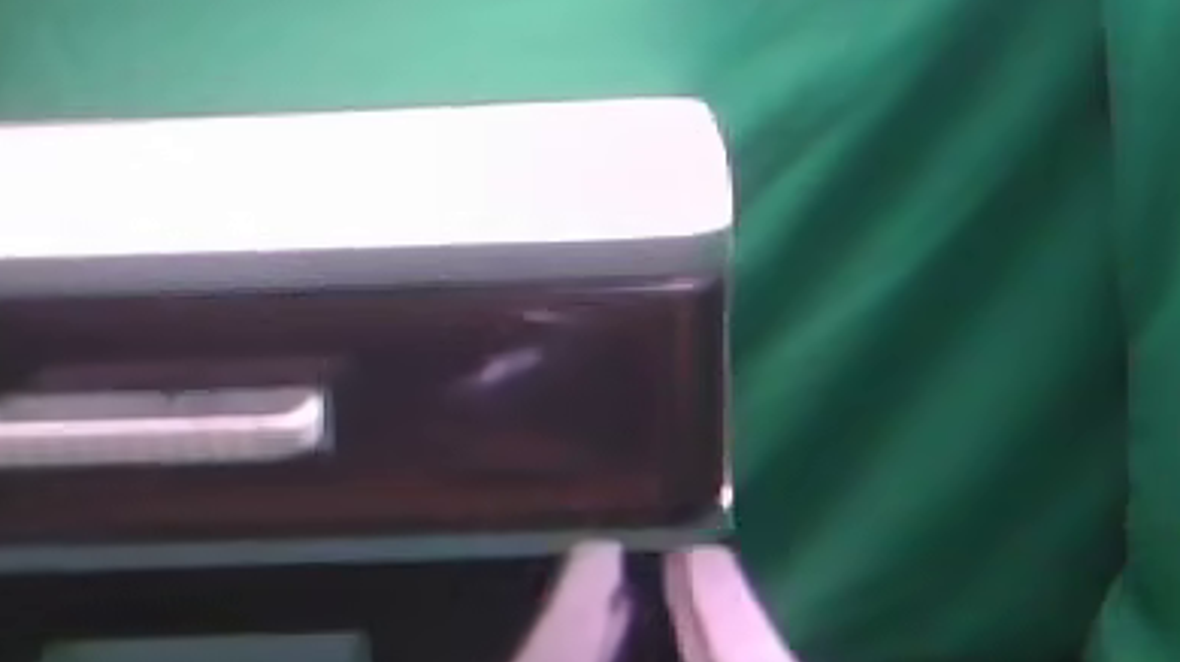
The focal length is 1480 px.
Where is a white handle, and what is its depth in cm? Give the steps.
Location: (143, 427)
Edge pixels: (142, 391), (144, 463)
Size in pixels = sqrt((144 - 142)^2 + (463 - 391)^2) = 72 px
Real size ≈ 2.2 cm
Depth = focal length * real size / size in pixels = 1480 * 2.2 / 72 = 45.2 cm
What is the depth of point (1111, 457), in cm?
67.6
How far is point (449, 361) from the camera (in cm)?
43.5
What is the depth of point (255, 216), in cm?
45.9
